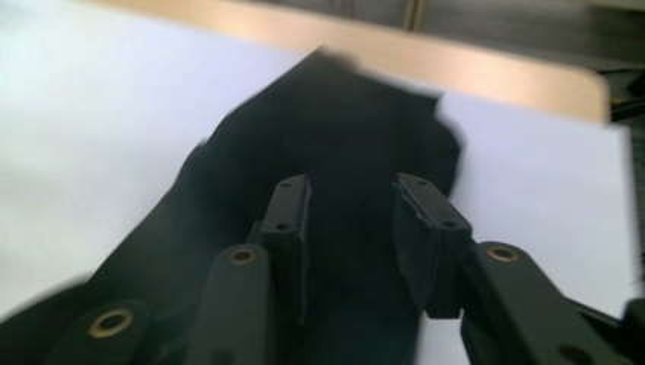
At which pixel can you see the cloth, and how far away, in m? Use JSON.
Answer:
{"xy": [343, 114], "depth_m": 0.251}

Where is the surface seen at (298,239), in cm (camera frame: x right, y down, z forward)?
(-0.5, 1.3, 7.5)

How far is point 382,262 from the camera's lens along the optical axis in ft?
0.633

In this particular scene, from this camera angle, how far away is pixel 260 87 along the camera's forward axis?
286 millimetres

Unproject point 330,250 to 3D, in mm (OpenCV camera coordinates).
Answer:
(5, 41, 197)

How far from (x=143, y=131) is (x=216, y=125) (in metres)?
0.059

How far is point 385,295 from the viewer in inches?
7.16

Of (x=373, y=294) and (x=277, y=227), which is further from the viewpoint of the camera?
(x=373, y=294)

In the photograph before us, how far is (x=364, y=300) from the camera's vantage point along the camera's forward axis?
18.1cm

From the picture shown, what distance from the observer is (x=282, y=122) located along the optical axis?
247 mm

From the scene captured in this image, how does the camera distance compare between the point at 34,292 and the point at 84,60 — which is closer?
the point at 34,292

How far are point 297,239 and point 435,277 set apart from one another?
33 mm

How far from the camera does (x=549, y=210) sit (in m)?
0.209

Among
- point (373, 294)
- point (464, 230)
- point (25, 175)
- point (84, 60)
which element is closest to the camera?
point (464, 230)

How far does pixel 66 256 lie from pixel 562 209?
31.5 cm

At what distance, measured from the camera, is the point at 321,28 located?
0.358 metres

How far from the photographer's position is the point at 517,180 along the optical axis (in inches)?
8.73

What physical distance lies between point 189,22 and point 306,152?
248 millimetres
